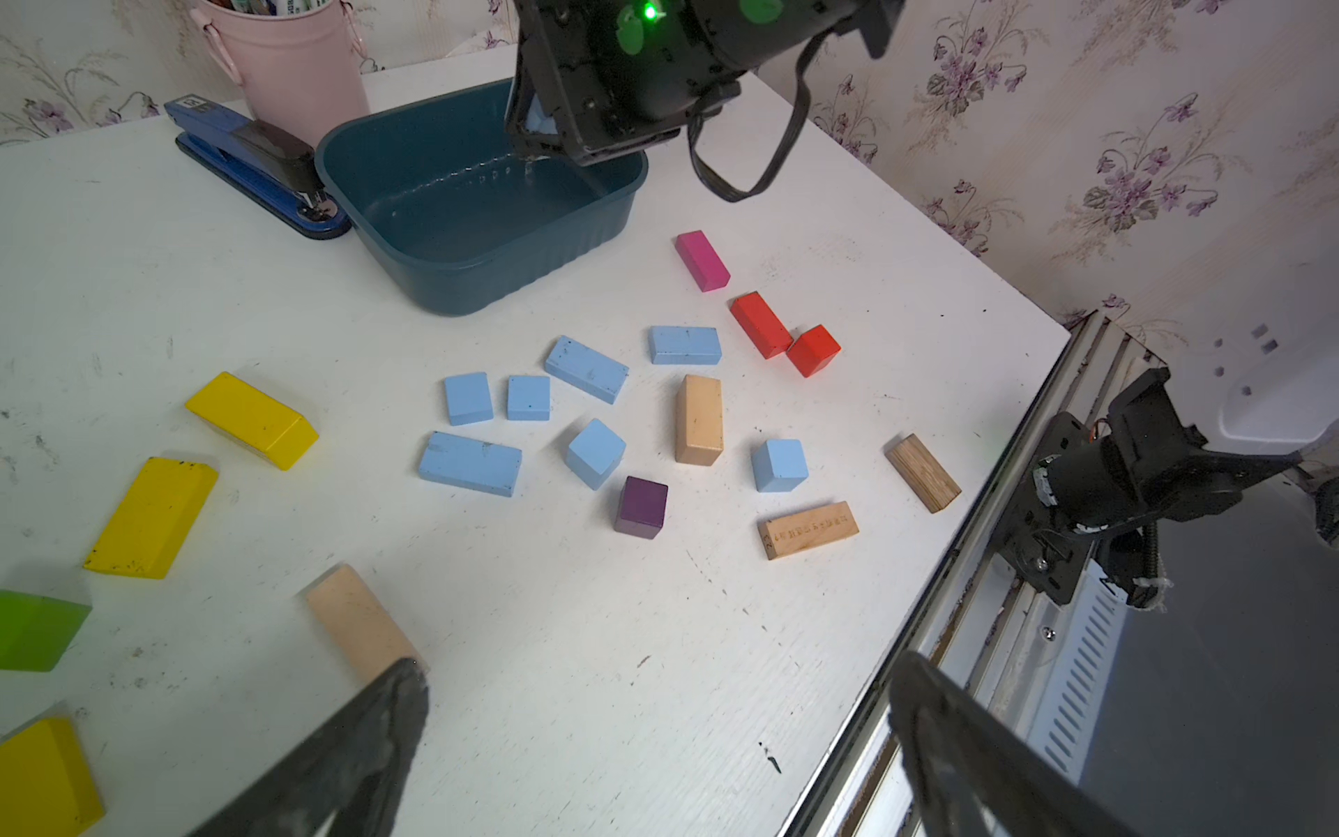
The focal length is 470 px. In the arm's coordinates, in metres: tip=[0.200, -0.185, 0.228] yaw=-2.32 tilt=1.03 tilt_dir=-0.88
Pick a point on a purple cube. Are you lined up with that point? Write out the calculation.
Purple cube: at (639, 521)
Spot straight below the gripper: (584, 704)
Offset right in the image ≈ 0.025 m
Offset up in the image ≈ 0.097 m
Image right, in the arm's axes = (cos(yaw), sin(yaw)) = (cos(-2.32), sin(-2.32)) = (-0.681, -0.732)
Image up, in the arm's axes = (-sin(yaw), cos(yaw)) = (0.732, -0.681)
Move = offset right × image right + offset up × image up = 0.025 × (-0.681, -0.732) + 0.097 × (0.732, -0.681) = (0.054, -0.084) m
Goal = tip + move = (0.200, -0.185) + (0.054, -0.084) = (0.254, -0.269) m
Length of the move = √(0.054² + (-0.084)²) = 0.100 m
Lined up (within 0.02 m)? 0.100 ≥ 0.02, so no
